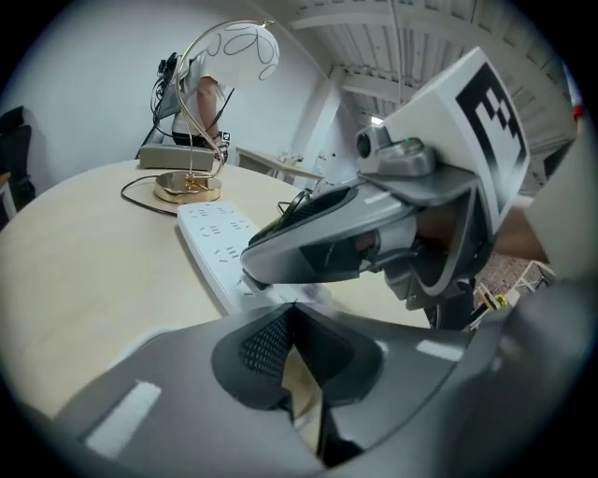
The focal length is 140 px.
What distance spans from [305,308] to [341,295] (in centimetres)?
12.2

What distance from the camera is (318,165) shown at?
3396 millimetres

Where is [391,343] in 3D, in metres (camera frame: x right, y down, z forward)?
(0.031, 0.035, 0.036)

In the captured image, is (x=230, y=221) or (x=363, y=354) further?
(x=230, y=221)

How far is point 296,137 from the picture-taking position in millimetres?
2456

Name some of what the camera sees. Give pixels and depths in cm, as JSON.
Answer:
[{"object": "strip", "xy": [210, 230], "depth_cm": 14.6}]

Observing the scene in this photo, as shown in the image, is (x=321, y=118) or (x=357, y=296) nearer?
(x=357, y=296)

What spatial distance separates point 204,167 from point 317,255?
513 millimetres

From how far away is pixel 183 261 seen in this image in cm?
12.6

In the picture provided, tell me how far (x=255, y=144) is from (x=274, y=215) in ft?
7.21

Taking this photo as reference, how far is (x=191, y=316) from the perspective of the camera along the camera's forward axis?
8.9 cm

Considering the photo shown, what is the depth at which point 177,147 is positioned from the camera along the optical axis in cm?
31.3

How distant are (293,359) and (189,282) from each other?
11.6 centimetres

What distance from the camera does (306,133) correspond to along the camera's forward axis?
2381 mm

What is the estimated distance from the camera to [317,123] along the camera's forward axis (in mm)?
2231

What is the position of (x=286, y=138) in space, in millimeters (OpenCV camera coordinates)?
(-205, -1820, 2279)

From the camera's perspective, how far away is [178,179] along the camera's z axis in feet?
0.75

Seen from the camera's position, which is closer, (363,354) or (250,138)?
(363,354)
